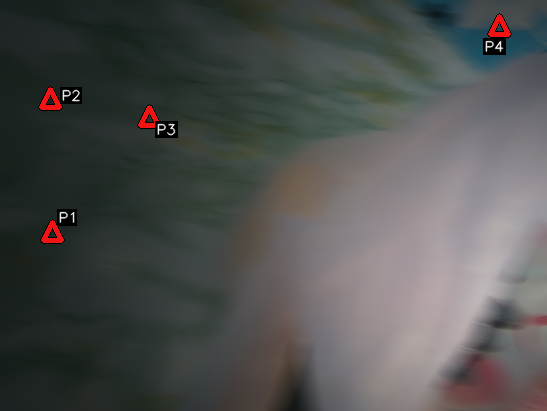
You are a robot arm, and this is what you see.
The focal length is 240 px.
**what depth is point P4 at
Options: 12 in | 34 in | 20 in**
12 in

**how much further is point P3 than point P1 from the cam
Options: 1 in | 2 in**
1 in

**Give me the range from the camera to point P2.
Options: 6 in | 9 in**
6 in

